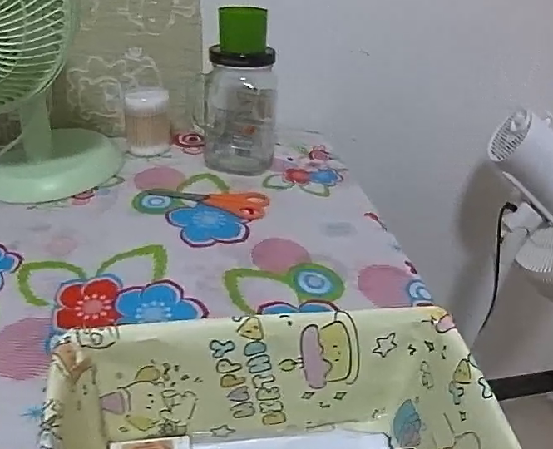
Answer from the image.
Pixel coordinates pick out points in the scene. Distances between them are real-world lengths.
Give an estimate of the distance between pixel (407, 288) and pixel (463, 153). Reply in plain English.
Answer: Just about 18 inches.
Give me the range from the camera to pixel (407, 288). Reply in plain English.
Answer: Close to 17 inches.
Tell me the distance from the camera to pixel (56, 432). Reply in plain English.
Answer: Depth: 7 inches.
